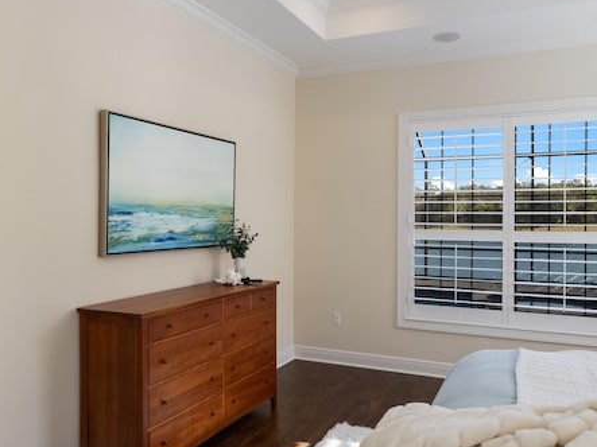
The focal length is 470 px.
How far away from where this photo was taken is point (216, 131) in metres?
3.61

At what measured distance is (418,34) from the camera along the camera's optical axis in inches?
144

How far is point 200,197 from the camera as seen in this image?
3.36m

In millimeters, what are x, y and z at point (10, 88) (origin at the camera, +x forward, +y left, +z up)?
(2283, 1303, 615)

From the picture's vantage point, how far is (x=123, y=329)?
2.40 meters

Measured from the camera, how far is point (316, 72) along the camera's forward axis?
15.0ft

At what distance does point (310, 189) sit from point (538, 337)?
2.41m

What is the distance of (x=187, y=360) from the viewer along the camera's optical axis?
8.60 ft

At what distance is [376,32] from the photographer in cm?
367

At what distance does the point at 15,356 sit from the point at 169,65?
1.91 meters

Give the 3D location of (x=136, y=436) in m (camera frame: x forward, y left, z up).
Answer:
(2.35, 0.77, -1.03)

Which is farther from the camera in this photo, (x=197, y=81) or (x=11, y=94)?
(x=197, y=81)

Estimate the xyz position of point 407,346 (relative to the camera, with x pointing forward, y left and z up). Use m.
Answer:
(4.20, -0.99, -1.11)

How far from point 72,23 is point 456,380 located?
2585 millimetres

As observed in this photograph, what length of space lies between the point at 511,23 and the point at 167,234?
2.87 m

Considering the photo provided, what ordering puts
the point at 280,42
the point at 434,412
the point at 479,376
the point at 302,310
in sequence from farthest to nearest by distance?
the point at 302,310, the point at 280,42, the point at 479,376, the point at 434,412

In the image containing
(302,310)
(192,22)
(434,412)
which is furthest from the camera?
(302,310)

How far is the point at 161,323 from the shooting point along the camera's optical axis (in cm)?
245

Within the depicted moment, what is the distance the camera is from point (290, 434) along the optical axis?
303 cm

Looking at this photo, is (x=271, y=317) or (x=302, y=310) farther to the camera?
(x=302, y=310)

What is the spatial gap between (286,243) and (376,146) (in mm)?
1262

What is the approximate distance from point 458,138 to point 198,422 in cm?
299

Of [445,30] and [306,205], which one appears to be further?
[306,205]
